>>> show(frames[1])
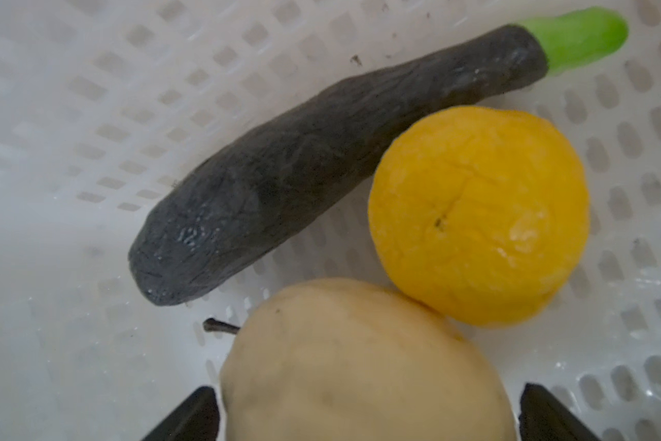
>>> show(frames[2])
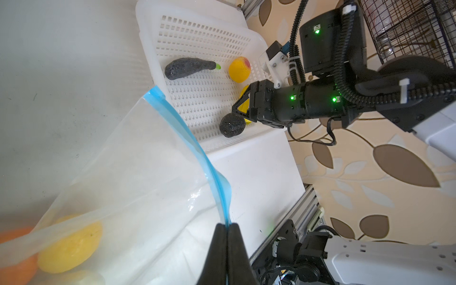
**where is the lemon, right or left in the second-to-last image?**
right

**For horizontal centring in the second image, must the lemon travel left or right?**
right

